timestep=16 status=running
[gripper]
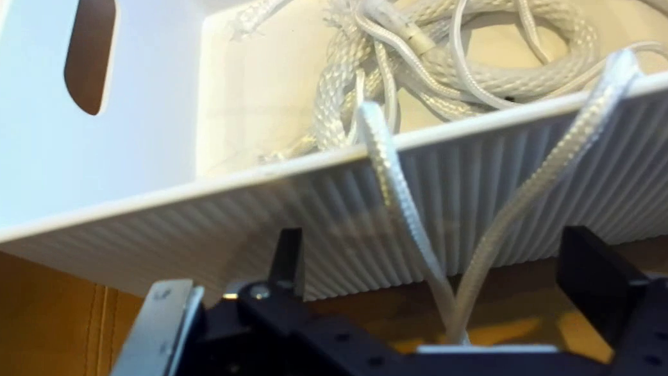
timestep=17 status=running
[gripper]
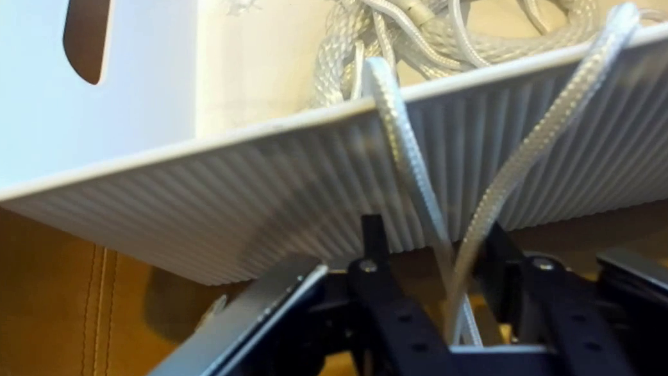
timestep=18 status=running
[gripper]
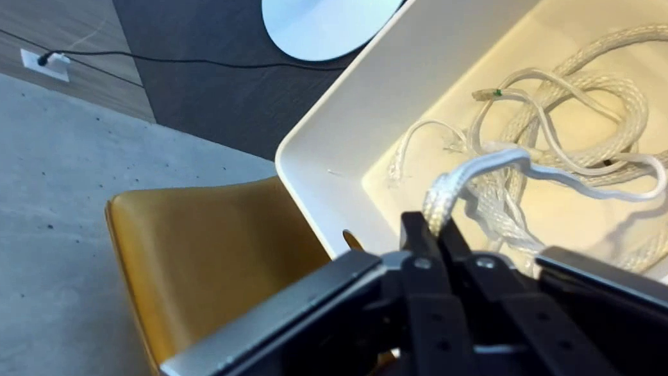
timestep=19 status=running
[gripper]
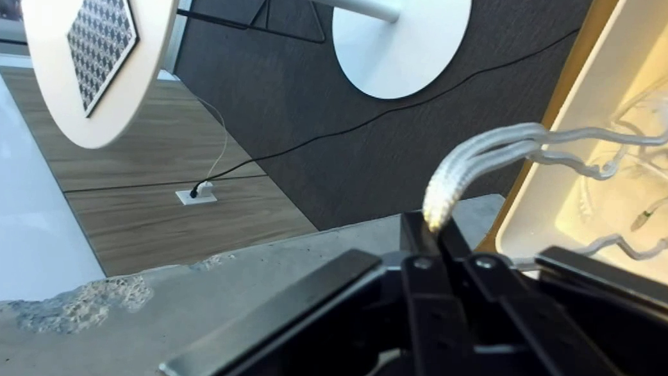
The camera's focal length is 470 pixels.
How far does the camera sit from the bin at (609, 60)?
Around 20.1 in

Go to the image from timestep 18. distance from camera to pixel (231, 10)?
Around 76.4 in

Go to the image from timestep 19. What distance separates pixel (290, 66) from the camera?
Around 87.2 in

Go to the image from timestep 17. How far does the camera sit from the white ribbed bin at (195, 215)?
Around 7.0 in

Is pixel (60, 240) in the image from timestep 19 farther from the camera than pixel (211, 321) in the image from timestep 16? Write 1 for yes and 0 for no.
1

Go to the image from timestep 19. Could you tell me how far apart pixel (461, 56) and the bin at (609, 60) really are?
Around 44.4 in

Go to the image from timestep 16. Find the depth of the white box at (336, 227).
Around 6.8 in

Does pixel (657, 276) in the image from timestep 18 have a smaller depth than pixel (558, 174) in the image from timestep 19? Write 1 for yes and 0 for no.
1

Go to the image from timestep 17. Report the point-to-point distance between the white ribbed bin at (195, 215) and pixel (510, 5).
Around 10.8 in

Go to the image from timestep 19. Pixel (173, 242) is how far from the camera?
Around 66.9 in

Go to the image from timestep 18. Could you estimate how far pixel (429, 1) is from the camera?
Around 17.3 in

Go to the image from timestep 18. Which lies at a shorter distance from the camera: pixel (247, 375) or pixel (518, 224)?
Pixel (247, 375)

